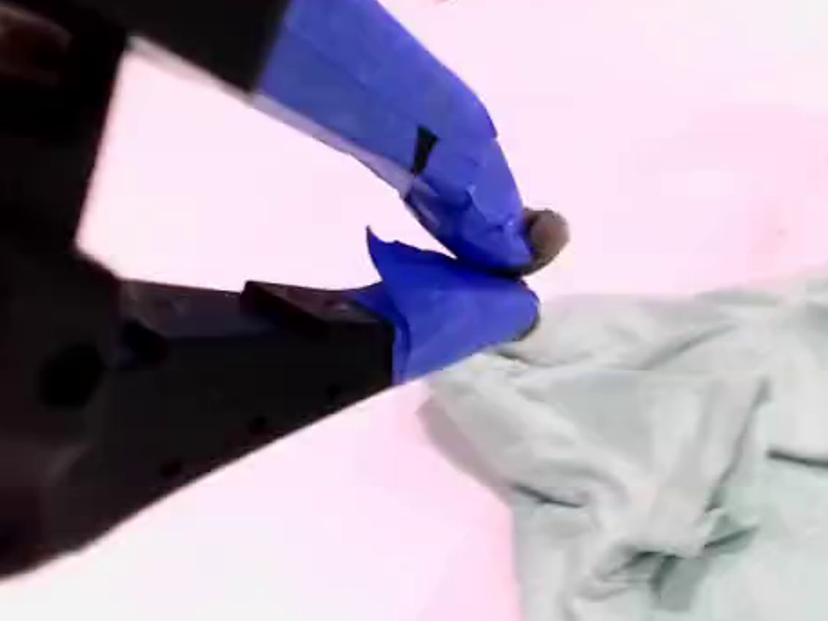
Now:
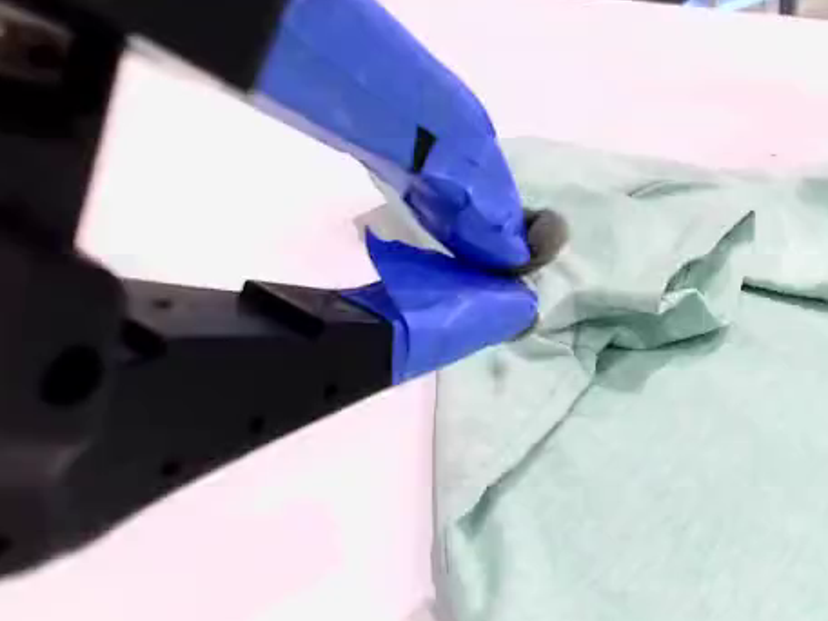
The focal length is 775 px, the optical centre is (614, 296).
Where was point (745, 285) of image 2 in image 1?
[768, 455]
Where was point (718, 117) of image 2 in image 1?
[716, 174]
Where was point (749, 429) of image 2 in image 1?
out of view
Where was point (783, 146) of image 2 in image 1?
[784, 210]
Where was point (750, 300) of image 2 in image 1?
[774, 474]
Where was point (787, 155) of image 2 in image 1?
[789, 224]
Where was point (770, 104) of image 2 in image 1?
[765, 141]
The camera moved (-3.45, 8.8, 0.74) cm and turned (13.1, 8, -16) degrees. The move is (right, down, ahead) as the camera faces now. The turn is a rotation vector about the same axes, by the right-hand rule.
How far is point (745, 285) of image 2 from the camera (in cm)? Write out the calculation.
Match in image 1: (768, 455)
Lens distortion: too large to triangulate
Estimated depth ≈ 16.6 cm
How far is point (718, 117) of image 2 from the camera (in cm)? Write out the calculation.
Match in image 1: (716, 174)
Lens distortion: too large to triangulate
Estimated depth ≈ 26.4 cm
